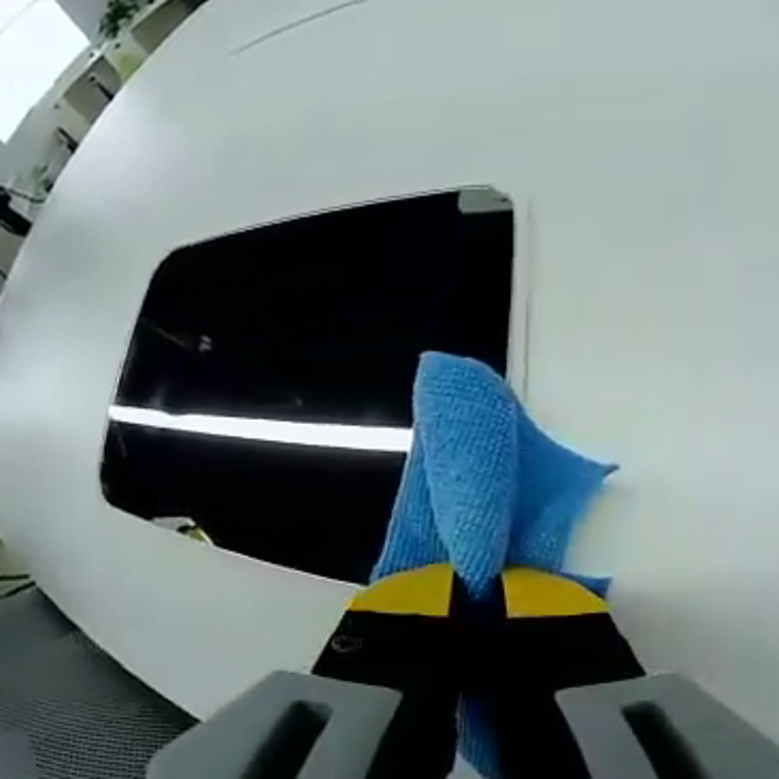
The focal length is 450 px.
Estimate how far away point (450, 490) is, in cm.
11.0
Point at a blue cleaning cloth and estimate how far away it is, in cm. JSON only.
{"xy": [492, 496], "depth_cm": 10.8}
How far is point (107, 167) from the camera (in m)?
0.39
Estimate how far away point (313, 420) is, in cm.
16.5
